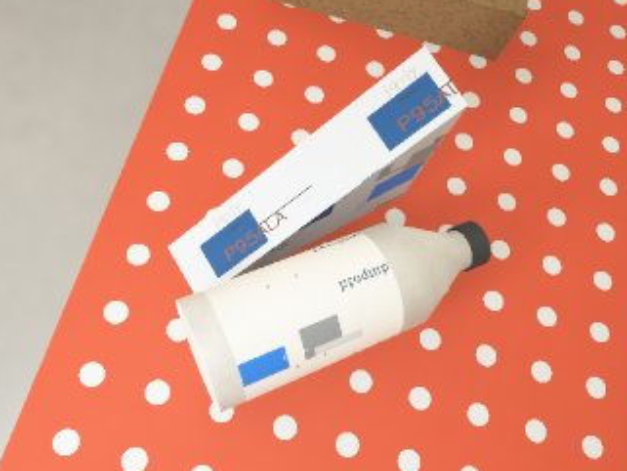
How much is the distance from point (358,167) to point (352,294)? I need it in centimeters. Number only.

7.5

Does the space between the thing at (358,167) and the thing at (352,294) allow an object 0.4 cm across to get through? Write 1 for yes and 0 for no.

1

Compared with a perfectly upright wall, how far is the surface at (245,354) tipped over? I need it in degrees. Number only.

65

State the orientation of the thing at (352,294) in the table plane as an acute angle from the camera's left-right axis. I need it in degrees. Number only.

25

